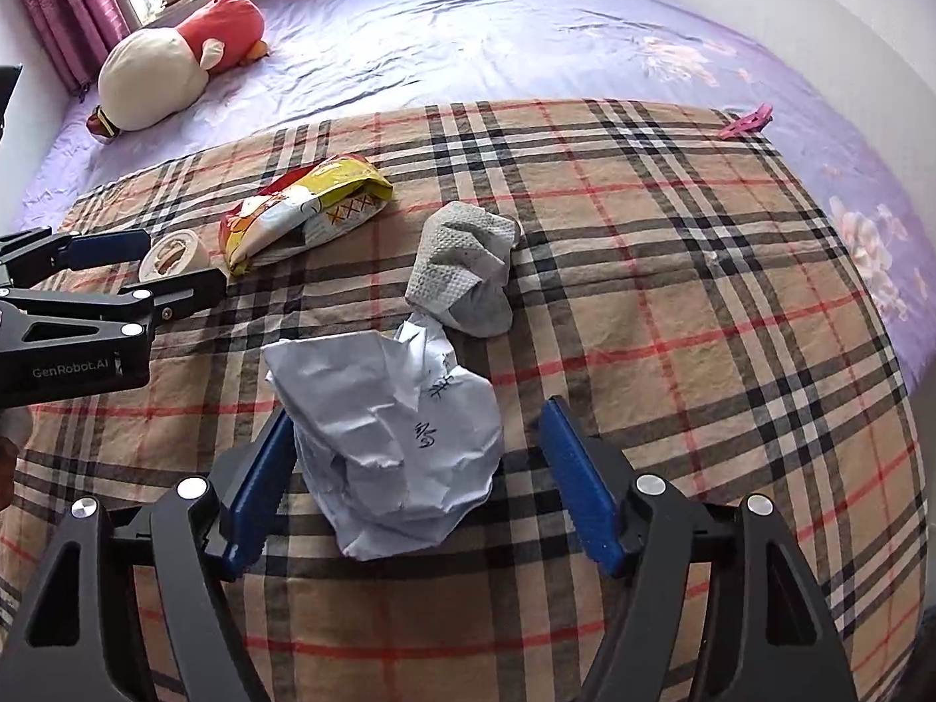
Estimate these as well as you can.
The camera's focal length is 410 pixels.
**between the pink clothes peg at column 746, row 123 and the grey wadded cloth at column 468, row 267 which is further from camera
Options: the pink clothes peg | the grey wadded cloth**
the pink clothes peg

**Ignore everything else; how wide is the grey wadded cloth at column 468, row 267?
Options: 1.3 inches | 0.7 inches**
1.3 inches

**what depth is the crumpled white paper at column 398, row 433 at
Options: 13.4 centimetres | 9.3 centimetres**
9.3 centimetres

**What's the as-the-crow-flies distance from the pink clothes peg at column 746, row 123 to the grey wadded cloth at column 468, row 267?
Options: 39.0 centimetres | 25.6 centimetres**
25.6 centimetres

